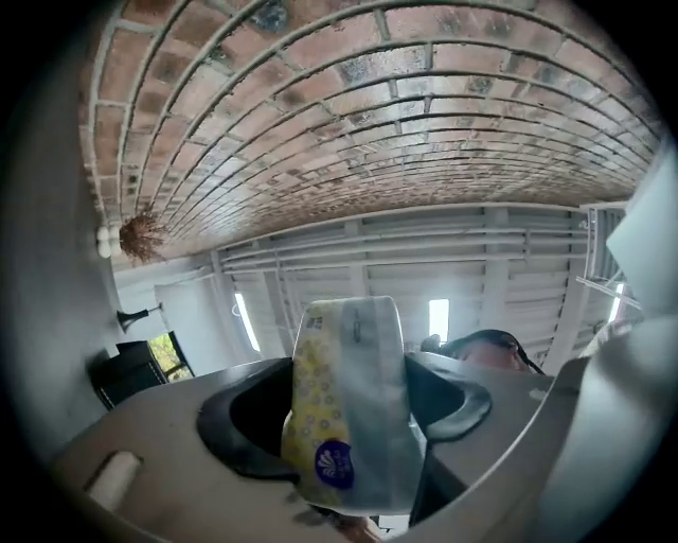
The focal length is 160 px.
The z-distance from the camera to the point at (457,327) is 195.5 centimeters.
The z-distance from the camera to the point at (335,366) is 9.8 centimeters.
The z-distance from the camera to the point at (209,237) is 125.5 centimeters.
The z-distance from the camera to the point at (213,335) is 284.6 centimeters.
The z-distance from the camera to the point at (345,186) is 68.0 centimeters.
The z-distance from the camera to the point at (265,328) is 309.6 centimeters.
